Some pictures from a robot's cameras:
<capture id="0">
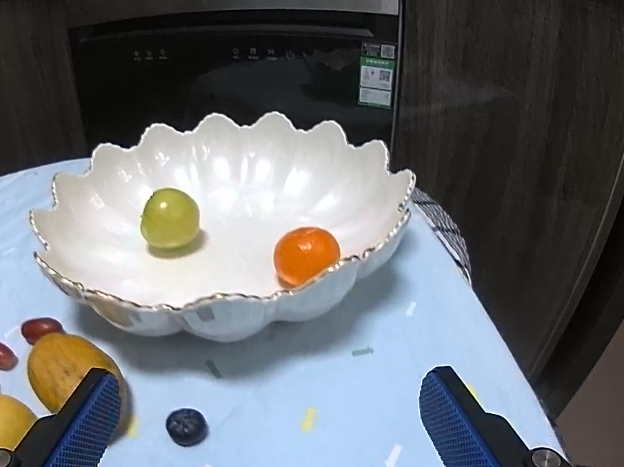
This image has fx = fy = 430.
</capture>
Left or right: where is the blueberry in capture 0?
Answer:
left
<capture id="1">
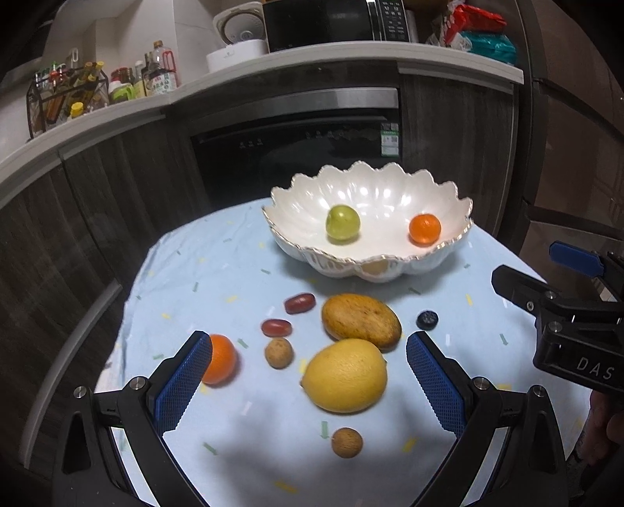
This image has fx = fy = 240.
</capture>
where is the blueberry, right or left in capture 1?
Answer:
right
